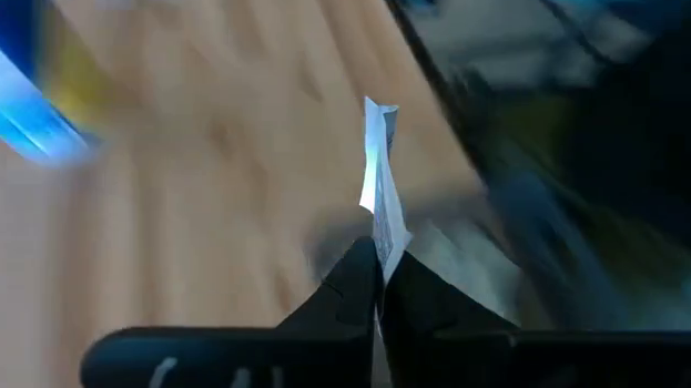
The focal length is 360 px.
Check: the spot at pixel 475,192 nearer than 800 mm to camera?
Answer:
Yes.
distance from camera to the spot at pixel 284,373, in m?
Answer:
0.036 m.
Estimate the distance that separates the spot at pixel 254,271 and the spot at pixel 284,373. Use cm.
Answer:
30.5 cm.
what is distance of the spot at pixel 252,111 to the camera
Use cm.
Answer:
41.1 cm.
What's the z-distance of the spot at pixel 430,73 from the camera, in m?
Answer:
0.474 m.
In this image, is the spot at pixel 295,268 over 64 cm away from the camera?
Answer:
No.
